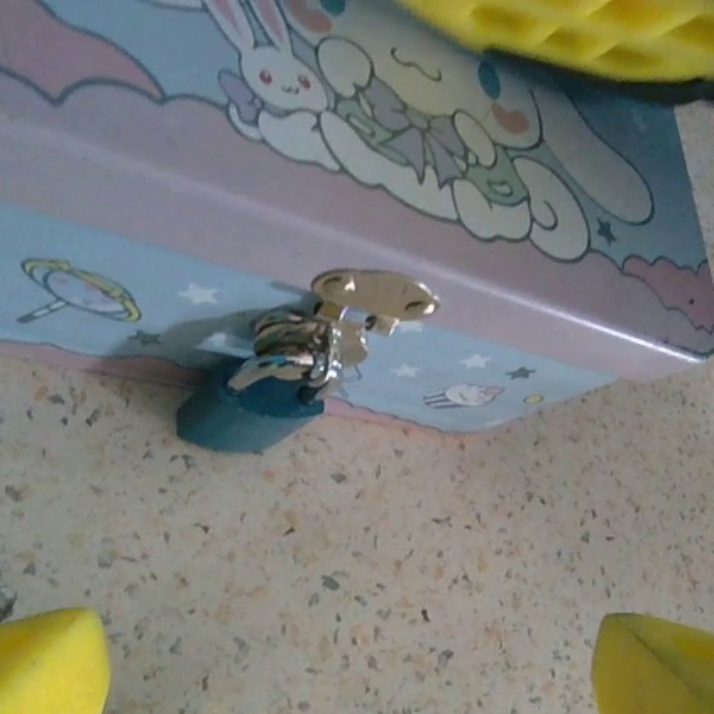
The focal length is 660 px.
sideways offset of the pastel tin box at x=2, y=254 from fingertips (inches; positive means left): 2
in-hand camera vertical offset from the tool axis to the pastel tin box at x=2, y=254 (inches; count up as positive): 2
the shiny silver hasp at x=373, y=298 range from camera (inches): 4
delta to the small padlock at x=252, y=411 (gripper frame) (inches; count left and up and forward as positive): (1, 0, 2)
